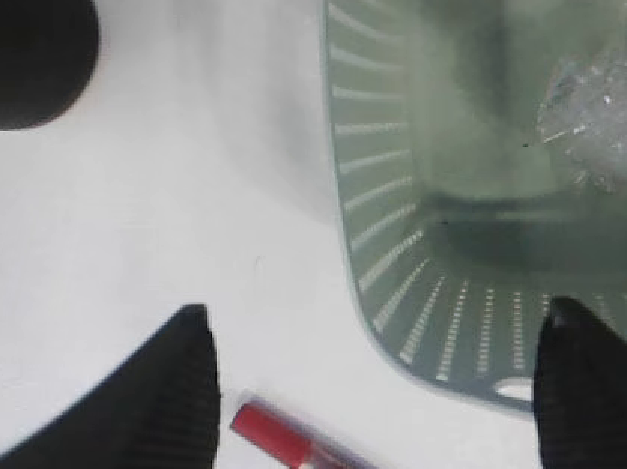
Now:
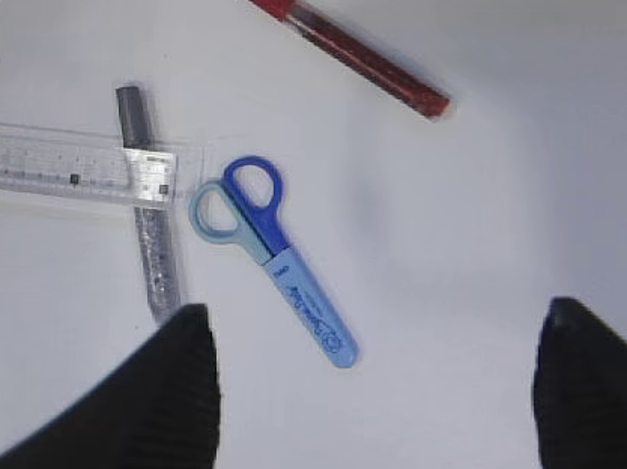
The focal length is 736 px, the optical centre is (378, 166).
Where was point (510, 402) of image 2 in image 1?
out of view
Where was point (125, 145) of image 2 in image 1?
out of view
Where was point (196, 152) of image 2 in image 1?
out of view
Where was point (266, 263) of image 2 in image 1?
out of view
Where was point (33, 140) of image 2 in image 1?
out of view
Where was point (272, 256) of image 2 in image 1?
out of view
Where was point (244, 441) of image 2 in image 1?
out of view
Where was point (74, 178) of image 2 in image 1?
out of view
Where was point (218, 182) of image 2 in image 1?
out of view
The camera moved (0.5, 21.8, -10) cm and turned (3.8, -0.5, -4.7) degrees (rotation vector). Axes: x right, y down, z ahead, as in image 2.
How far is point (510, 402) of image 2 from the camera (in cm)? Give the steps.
In image 1: out of view, so can't triangulate
Depth by eye ~ 37.3 cm
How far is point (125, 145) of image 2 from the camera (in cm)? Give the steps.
In image 1: out of view, so can't triangulate
Depth by eye ~ 40.2 cm
